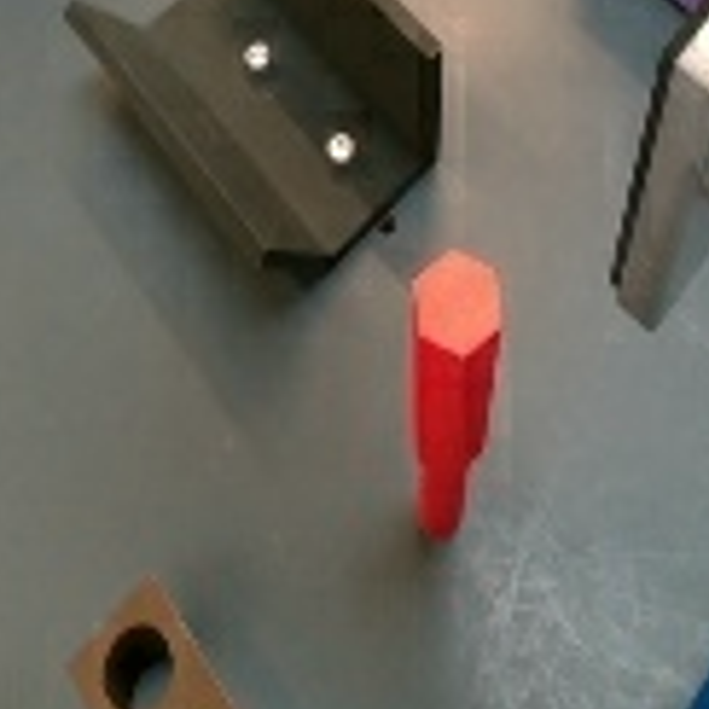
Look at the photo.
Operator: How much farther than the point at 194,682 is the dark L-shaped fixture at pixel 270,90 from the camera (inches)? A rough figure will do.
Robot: Something like 4 in.
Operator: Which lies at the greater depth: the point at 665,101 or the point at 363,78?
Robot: It would be the point at 363,78.
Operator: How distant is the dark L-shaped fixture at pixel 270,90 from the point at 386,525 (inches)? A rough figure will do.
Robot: 6 in or so.
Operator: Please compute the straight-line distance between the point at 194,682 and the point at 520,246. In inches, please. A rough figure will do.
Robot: It comes to 7 in.
